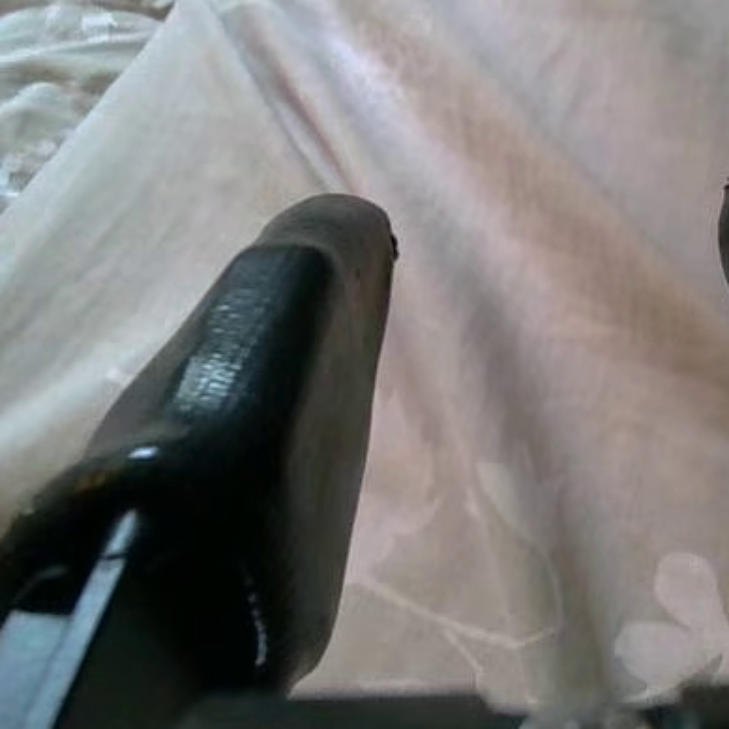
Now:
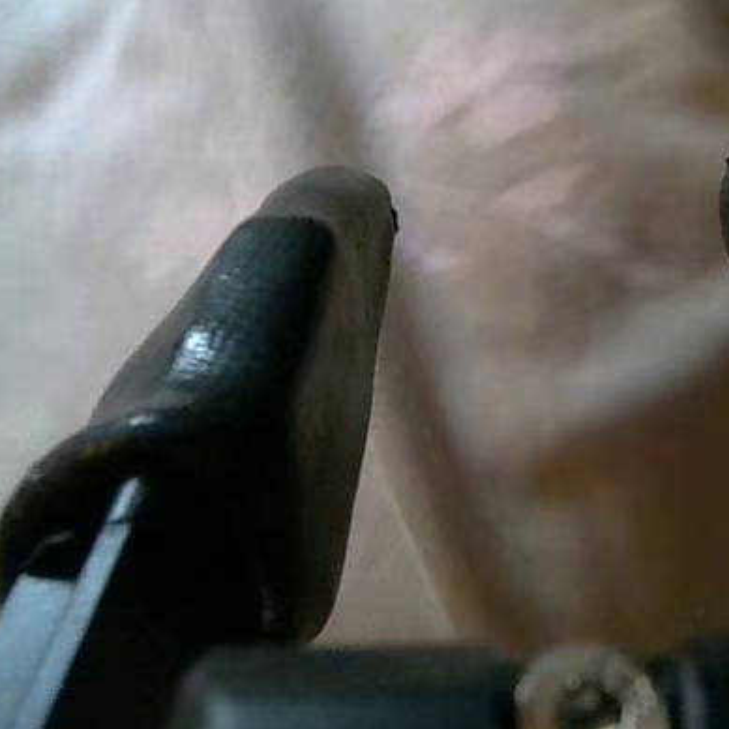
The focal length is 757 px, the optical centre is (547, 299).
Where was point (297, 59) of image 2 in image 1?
[511, 462]
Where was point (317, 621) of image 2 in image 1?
on the gripper
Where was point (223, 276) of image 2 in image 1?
on the gripper
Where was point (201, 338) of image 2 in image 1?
on the gripper
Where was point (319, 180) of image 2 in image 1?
on the gripper
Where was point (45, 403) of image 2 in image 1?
out of view
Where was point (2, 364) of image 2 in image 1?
out of view
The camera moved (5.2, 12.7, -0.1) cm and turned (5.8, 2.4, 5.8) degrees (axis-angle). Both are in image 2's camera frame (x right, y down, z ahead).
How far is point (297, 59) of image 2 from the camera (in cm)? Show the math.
Match in image 1: (511, 462)
Lens distortion: small
Corrected for the turn = (511, 462) rotated by (-5.8, -2.4, -5.8) degrees = (499, 549)
Disparity in y = 549 - 59 = 490 px
Pixels from centre = 549 - 299 = 250 px
Depth = (focal length * move down - pixels from centre * move ahead) / disparity = (757 * 12.7 - 250 * (-0.1)) / 490 = (9613.9 - (-25)) / 490 = 9638.9 / 490 = 19.7 cm
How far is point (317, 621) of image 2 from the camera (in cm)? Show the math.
Match in image 1: it moves with the camera, so can't triangulate
Depth by eye ≈ 7.0 cm
